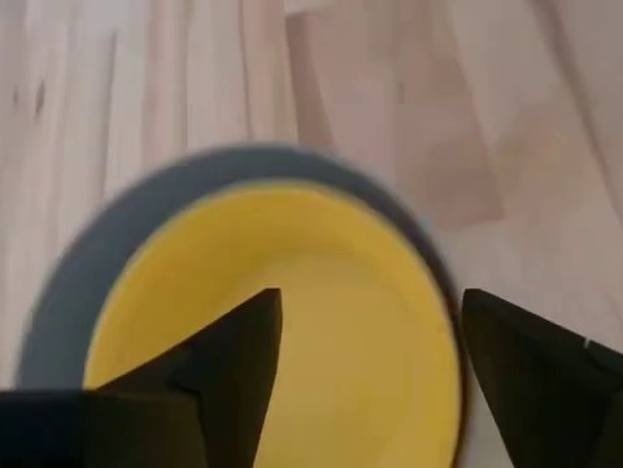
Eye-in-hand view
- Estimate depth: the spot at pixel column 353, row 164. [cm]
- around 21.1 centimeters
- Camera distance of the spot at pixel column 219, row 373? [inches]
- around 2.6 inches
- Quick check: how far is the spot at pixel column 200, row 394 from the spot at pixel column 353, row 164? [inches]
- around 6.5 inches
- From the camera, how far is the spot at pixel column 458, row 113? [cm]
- around 20.8 centimeters
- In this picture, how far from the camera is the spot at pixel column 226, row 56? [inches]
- around 9.9 inches
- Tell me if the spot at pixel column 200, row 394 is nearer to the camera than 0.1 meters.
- yes
